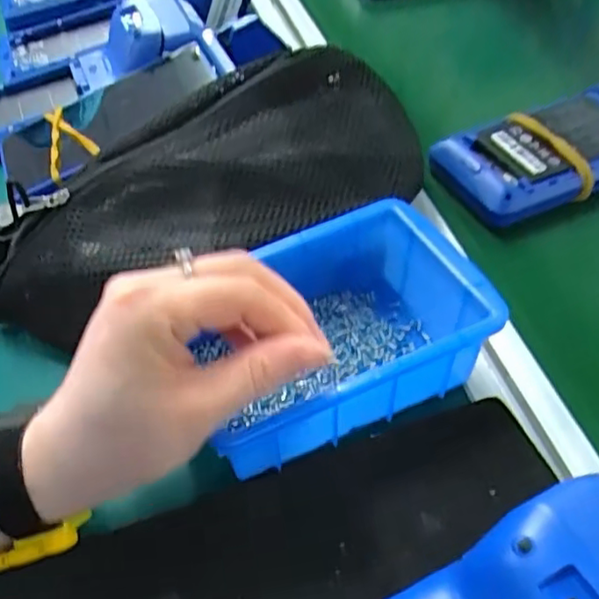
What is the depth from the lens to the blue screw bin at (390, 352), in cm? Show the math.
Edge pixels: (211, 443), (507, 313)
Real span across the view ≈ 15.9 cm
Apparent span = √((507 - 211)² + (443 - 313)²) = 323 px
Focal length ≈ 630 px
Depth = focal length · real span / apparent span = 630 · 15.9 / 323 = 31.0 cm
